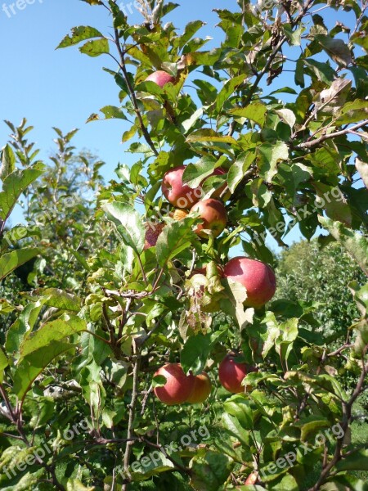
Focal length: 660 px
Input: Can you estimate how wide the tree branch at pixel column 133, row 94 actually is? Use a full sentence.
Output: Width-wise, the tree branch at pixel column 133, row 94 comes in at 0.8 centimeters.
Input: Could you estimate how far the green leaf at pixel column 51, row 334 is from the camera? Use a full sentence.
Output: The estimated depth of the green leaf at pixel column 51, row 334 from the camera is 78.1 centimeters.
